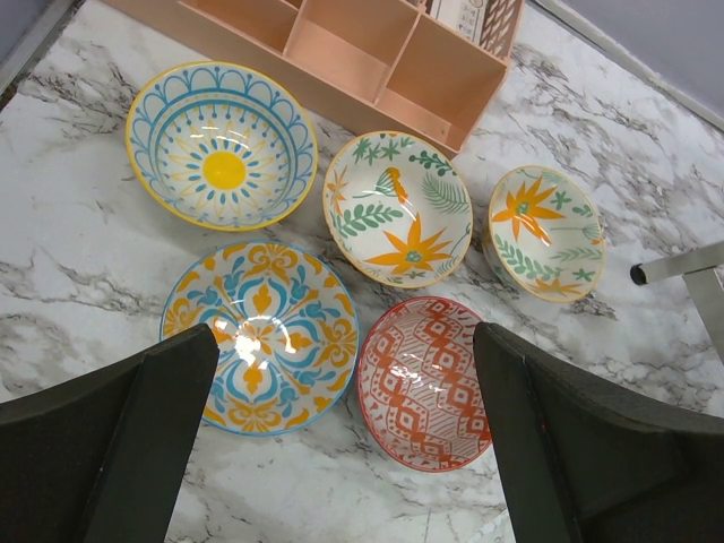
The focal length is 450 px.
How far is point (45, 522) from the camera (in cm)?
7.1
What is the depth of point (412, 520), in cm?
33.3
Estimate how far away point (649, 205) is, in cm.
50.9
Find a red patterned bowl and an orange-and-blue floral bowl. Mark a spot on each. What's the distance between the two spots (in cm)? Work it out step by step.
Red patterned bowl: at (419, 389), depth ≈ 34.9 cm
Orange-and-blue floral bowl: at (277, 310), depth ≈ 32.4 cm
Offset across the image ≈ 12.4 cm
Depth offset = 34.9 - 32.4 = 2.5 cm
Total distance = √(offset across the image² + depth offset²) = √(12.4² + 2.5²) = 12.6 cm
